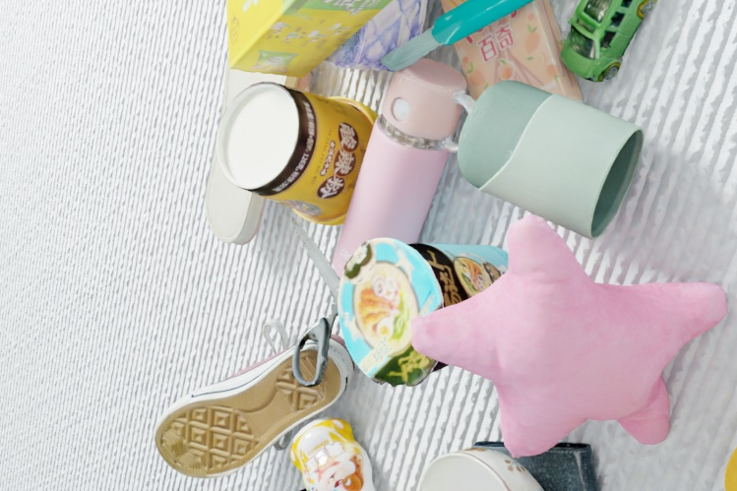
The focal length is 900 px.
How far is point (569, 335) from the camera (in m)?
0.561
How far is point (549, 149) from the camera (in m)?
0.589
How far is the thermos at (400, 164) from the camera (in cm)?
73.7
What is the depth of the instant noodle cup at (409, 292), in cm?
68.7
